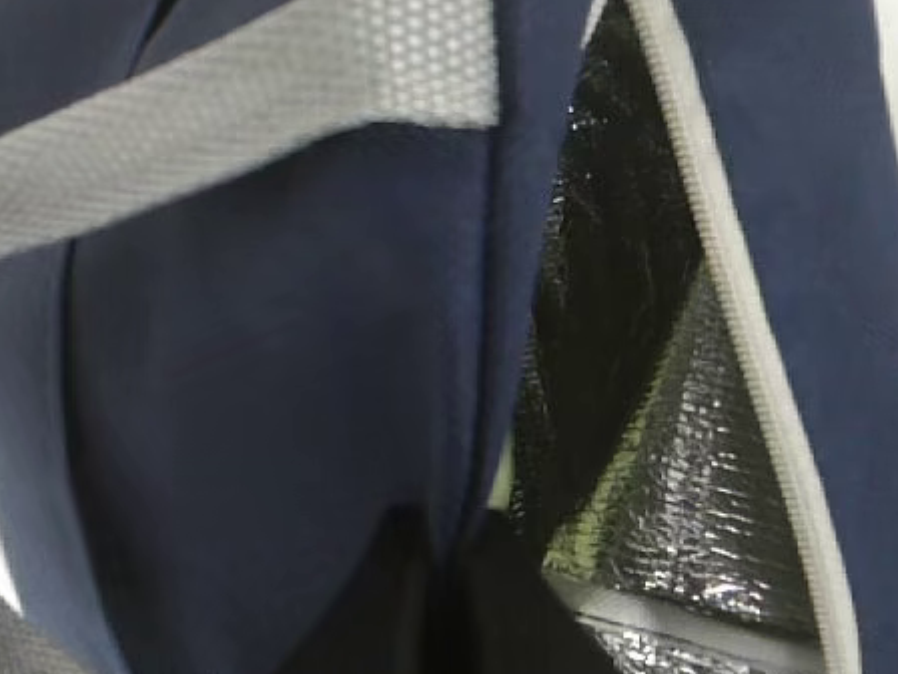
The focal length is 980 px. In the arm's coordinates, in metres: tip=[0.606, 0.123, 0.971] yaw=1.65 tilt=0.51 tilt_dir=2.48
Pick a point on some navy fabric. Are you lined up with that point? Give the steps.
Navy fabric: pixel (271, 402)
Where the gripper would land: (213, 450)
Offset right in the picture ≈ -0.017 m (as if seen from straight overhead; perspective puts the point's pixel right of the landing spot)
Offset up in the picture ≈ 0.024 m
Picture right, in the arm's axes = (cos(yaw), sin(yaw)) = (cos(1.65), sin(1.65)) = (-0.079, 0.997)
Picture up, in the arm's axes = (-sin(yaw), cos(yaw)) = (-0.997, -0.079)
Move = offset right × picture right + offset up × picture up = -0.017 × (-0.079, 0.997) + 0.024 × (-0.997, -0.079) = (-0.023, -0.019) m
New position = tip + move = (0.606, 0.123) + (-0.023, -0.019) = (0.583, 0.104) m
Length of the move = √((-0.023)² + (-0.019)²) = 0.030 m
Lined up (within 0.02 m)? 0.030 ≥ 0.02, so no
